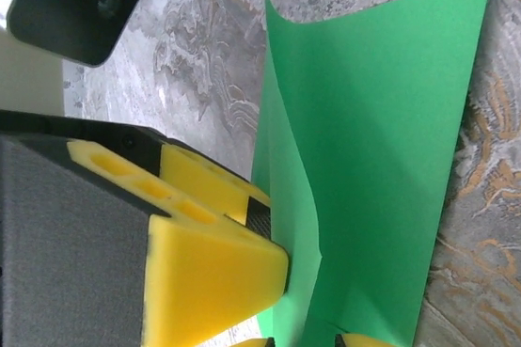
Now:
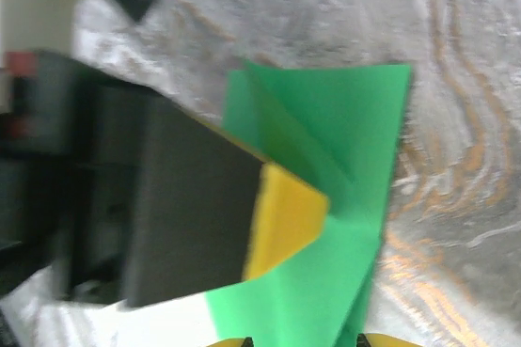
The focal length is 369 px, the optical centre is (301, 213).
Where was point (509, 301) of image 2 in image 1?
out of view
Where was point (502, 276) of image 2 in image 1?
out of view
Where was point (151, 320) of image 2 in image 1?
hidden
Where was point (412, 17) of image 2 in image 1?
out of view
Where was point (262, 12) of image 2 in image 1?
out of view
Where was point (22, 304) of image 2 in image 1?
hidden
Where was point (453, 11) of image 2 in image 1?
out of view
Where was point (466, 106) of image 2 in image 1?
out of view
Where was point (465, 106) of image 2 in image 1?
out of view
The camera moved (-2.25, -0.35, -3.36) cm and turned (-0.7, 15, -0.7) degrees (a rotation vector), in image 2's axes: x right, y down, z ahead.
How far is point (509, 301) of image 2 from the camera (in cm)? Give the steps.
Same point in image 1: out of view, so can't triangulate
Estimated depth ~ 11.1 cm
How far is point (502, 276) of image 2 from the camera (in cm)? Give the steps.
Same point in image 1: out of view, so can't triangulate
Estimated depth ~ 11.2 cm
